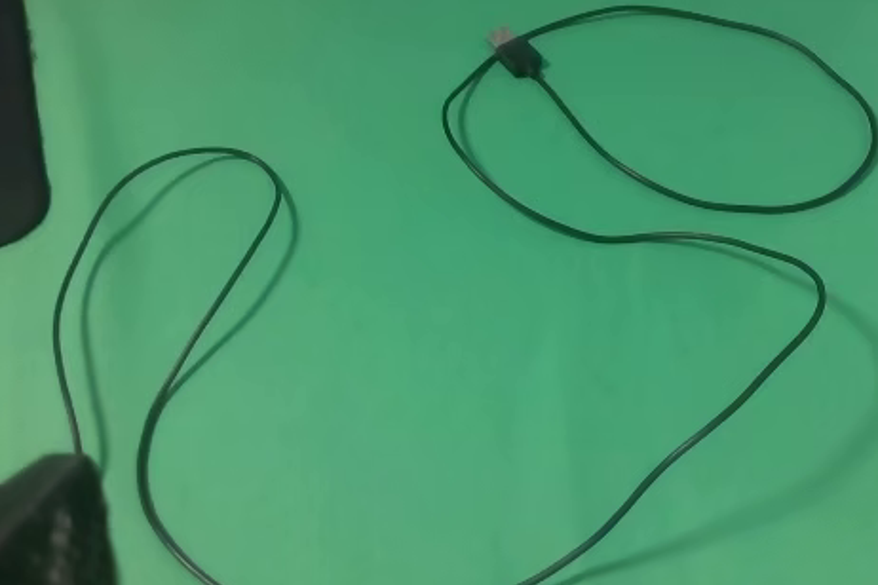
Input: What is the Euclidean distance from the gripper fingertips to the USB plug seen at (510, 48)?
Output: roughly 412 mm
